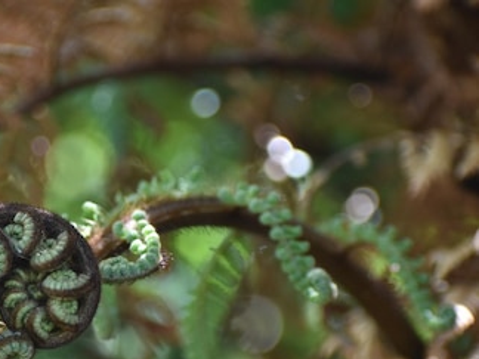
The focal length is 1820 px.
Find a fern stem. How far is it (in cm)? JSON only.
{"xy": [320, 250], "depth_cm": 54.3}
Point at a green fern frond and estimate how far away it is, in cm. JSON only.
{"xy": [213, 305], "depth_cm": 56.4}
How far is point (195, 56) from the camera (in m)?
0.695
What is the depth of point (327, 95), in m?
0.761
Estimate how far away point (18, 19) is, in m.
0.629
